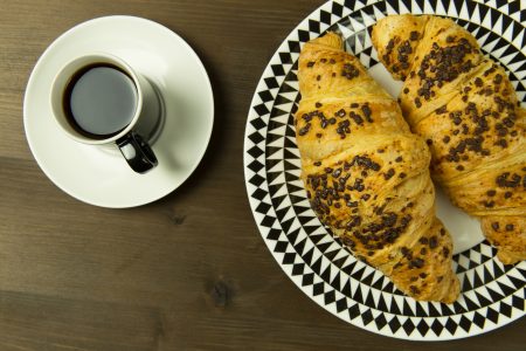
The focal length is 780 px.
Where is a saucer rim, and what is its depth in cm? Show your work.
Location: (205, 93)
Edge pixels: (29, 76), (209, 142)
Span in pixels = √((209 − 29)² + (142 − 76)²) = 192 px
Real span ≈ 12.3 cm
Depth = focal length × real span / span in pixels = 780 × 12.3 / 192 = 50.0 cm
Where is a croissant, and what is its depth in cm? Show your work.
Location: (369, 173)
Edge pixels: (306, 45), (430, 300)
Span in pixels = √((430 − 306)² + (300 − 45)²) = 284 px
Real span ≈ 16.4 cm
Depth = focal length × real span / span in pixels = 780 × 16.4 / 284 = 45.0 cm
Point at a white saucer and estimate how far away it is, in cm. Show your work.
Location: (103, 162)
Edge pixels: (68, 192), (175, 35)
Span in pixels = √((175 − 68)² + (192 − 35)²) = 190 px
Real span ≈ 12.4 cm
Depth = focal length × real span / span in pixels = 780 × 12.4 / 190 = 50.9 cm
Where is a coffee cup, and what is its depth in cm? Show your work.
Location: (108, 107)
Edge pixels: (63, 67), (157, 160)
Span in pixels = √((157 − 63)² + (160 − 67)²) = 132 px
Real span ≈ 8.1 cm
Depth = focal length × real span / span in pixels = 780 × 8.1 / 132 = 47.9 cm
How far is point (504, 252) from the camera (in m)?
0.473
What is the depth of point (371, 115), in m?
0.443
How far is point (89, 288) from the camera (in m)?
0.530
